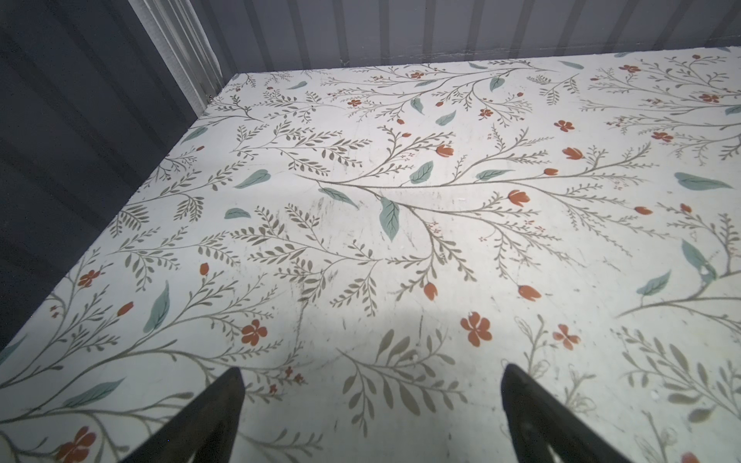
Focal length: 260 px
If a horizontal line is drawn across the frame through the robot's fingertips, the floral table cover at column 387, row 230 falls above it.
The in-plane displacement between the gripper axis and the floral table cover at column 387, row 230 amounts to 0.012 meters right and 0.002 meters up.
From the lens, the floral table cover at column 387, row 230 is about 0.191 meters away.
